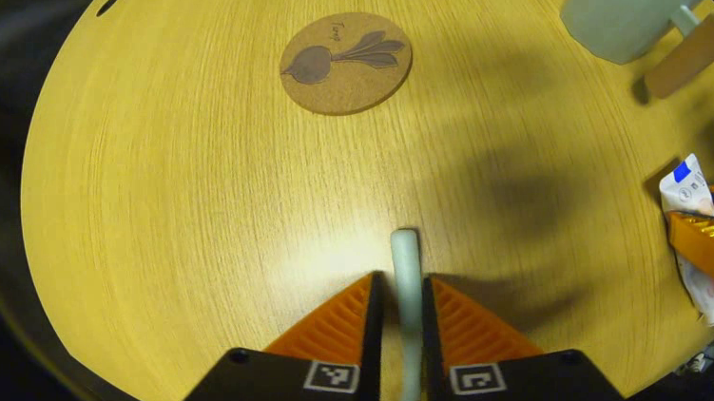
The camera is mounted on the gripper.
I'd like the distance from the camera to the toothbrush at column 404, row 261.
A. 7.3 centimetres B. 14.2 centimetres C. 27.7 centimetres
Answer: B. 14.2 centimetres
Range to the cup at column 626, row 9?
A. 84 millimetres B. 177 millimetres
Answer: A. 84 millimetres
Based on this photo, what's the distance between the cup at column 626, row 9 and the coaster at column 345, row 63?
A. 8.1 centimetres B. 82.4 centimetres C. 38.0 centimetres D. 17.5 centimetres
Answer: D. 17.5 centimetres
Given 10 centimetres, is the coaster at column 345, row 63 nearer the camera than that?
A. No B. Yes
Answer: A. No
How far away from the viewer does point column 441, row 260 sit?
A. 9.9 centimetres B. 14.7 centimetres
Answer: B. 14.7 centimetres
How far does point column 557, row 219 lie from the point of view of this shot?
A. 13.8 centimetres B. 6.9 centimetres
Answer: A. 13.8 centimetres
